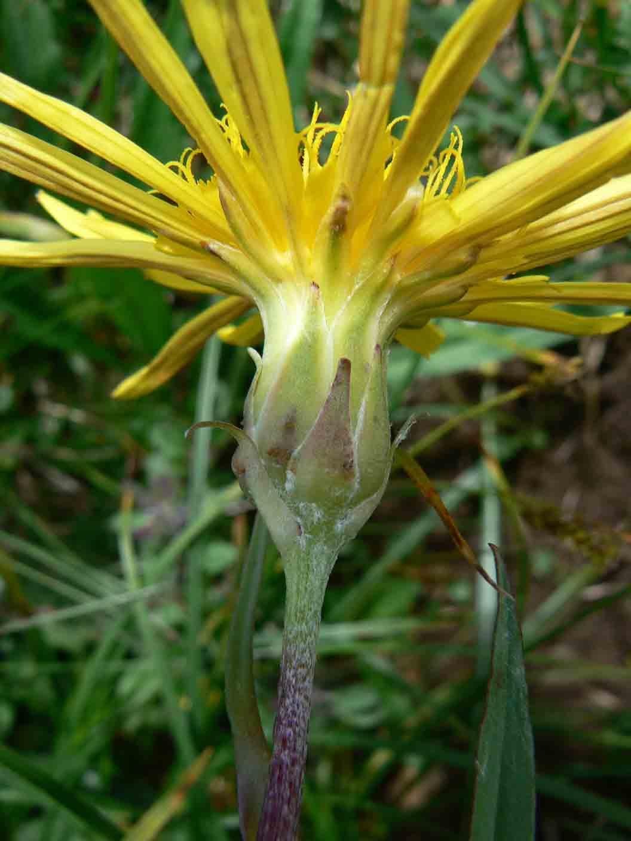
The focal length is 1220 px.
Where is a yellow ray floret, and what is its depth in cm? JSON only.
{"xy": [181, 348], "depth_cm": 9.4}
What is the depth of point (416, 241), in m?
0.08
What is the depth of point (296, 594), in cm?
7.3
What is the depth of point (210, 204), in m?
0.08
